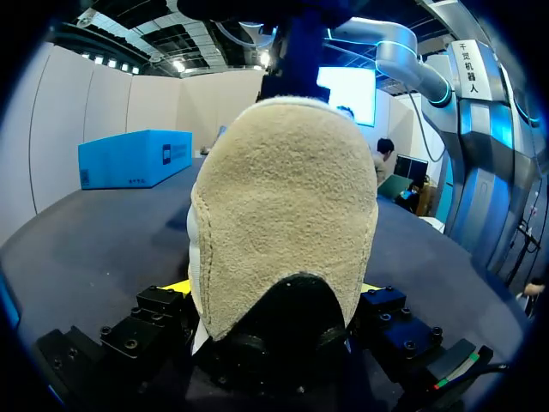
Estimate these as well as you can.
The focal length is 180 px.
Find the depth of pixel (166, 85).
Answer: approx. 1.8 m
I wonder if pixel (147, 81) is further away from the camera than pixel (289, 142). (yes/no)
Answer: yes
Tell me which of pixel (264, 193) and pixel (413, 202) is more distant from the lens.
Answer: pixel (413, 202)
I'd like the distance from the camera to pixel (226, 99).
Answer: approx. 2.1 m
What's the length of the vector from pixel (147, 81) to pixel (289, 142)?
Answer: approx. 2.9 m
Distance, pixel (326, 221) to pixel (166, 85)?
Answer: approx. 3.0 m
